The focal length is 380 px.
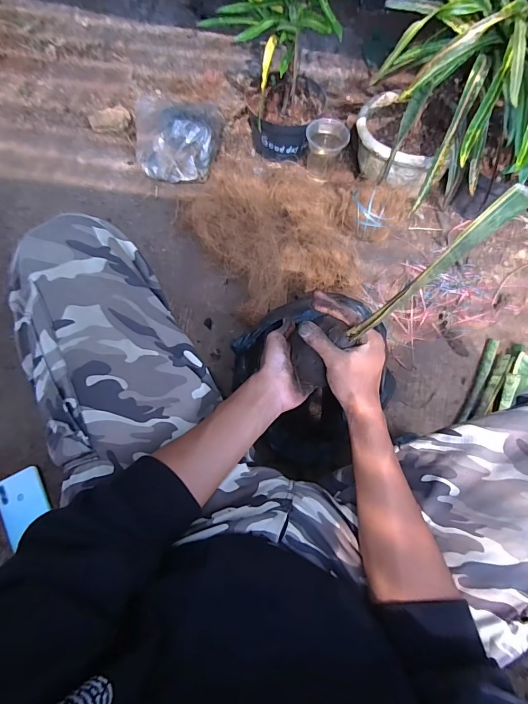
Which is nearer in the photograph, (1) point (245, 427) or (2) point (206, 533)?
(2) point (206, 533)

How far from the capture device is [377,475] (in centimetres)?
37.8

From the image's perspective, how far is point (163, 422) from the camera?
418 mm

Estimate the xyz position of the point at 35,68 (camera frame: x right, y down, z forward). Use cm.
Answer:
(-58.1, -72.3, 97.2)

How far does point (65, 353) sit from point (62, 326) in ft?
0.094

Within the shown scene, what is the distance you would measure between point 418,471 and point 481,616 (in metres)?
0.136

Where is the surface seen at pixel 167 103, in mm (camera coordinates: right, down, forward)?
(-215, -553, 849)

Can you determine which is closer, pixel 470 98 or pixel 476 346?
pixel 470 98

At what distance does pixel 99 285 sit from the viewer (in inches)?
15.57

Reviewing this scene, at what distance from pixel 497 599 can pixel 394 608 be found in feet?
0.330

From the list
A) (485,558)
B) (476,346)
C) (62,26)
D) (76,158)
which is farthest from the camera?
(62,26)

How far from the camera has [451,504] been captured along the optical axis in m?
0.386

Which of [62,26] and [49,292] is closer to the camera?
[49,292]

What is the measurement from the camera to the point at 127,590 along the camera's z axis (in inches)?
11.34

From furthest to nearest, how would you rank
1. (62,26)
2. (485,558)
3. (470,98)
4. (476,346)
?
(62,26), (476,346), (470,98), (485,558)

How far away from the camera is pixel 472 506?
373mm

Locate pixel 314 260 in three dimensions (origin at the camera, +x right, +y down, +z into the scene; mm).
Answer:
(100, -181, 754)

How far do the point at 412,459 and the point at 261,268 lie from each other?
0.445 metres

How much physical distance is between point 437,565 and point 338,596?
3.61 inches

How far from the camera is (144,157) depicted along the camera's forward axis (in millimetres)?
873

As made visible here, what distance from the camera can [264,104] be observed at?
0.804 meters

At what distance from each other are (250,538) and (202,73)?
107.4cm

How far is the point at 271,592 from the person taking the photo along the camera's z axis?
0.339 m
